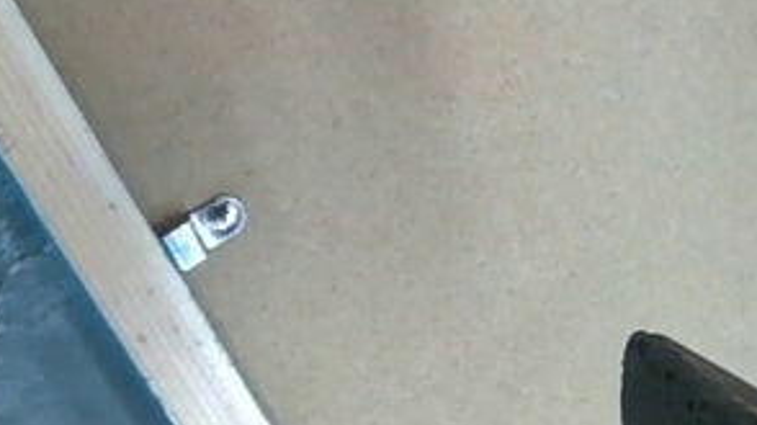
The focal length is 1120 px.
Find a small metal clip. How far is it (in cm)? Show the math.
Position in the image: (212, 225)
Edges: (170, 255), (241, 203)
Apparent size = sqrt((241 - 170)^2 + (255 - 203)^2) = 88 px
Real size ≈ 1.6 cm
Depth = focal length * real size / apparent size = 1120 * 1.6 / 88 = 20.4 cm
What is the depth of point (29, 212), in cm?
19.2
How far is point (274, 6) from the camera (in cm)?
20.2
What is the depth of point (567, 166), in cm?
23.5
